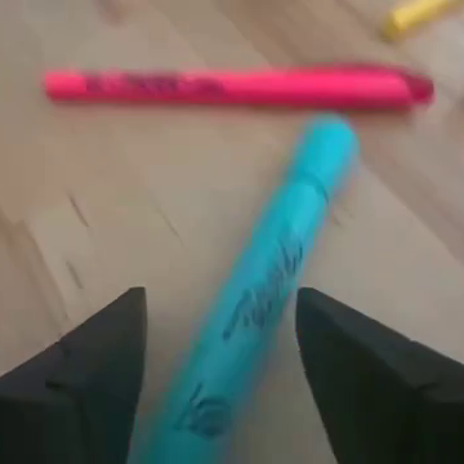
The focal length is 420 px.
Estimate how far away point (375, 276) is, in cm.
12.3
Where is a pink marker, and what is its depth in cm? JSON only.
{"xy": [227, 88], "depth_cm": 14.6}
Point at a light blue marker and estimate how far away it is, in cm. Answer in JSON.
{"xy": [273, 263], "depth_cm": 11.0}
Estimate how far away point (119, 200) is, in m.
0.134
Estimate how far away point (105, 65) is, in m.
0.161
